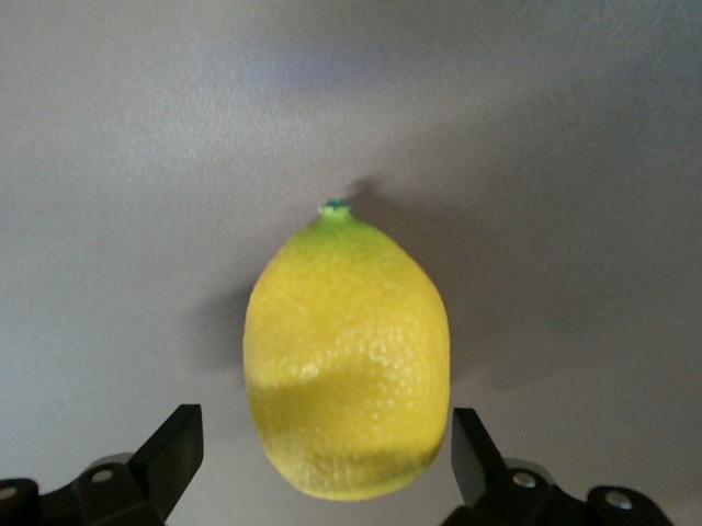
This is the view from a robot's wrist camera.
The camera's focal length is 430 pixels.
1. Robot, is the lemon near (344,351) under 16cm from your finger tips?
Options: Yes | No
Yes
